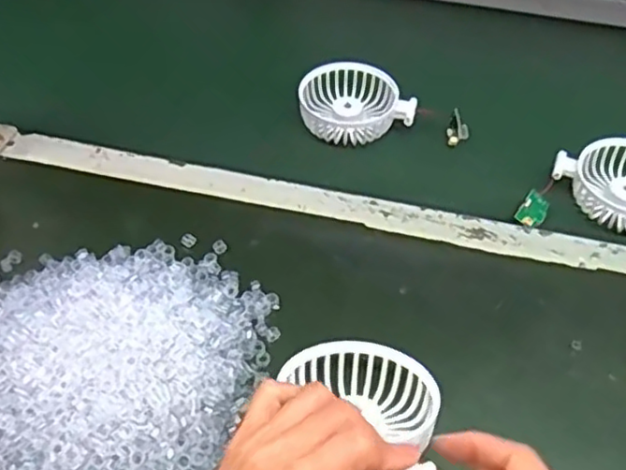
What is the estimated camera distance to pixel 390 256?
19.06 inches

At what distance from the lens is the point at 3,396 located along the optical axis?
39.7 cm

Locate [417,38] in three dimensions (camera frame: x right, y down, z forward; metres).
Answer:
(0.146, -0.272, 0.919)

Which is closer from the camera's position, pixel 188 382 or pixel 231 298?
pixel 188 382

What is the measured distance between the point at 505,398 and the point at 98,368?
24.8 cm

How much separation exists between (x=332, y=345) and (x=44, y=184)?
0.894ft

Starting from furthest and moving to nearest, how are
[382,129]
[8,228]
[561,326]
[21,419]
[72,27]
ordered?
[72,27] → [382,129] → [8,228] → [561,326] → [21,419]

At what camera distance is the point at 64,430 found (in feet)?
1.26

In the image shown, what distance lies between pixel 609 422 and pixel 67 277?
359 millimetres

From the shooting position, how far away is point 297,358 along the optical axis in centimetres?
39.8

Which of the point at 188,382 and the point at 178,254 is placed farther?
the point at 178,254

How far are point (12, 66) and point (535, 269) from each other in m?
0.62

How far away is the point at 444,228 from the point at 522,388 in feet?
0.47

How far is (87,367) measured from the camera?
398 millimetres

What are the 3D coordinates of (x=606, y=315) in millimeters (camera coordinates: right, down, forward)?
(202, 56, 449)

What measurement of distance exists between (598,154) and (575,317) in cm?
18.2

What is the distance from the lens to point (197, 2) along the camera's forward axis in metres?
0.85

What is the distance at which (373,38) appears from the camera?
0.92m

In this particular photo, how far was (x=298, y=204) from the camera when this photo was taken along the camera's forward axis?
52.1 cm

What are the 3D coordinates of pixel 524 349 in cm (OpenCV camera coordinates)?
(14.0, 7.6, 43.4)

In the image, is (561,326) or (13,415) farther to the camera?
(561,326)

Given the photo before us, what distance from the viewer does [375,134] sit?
0.60 m

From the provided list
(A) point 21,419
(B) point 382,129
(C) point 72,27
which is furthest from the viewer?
(C) point 72,27
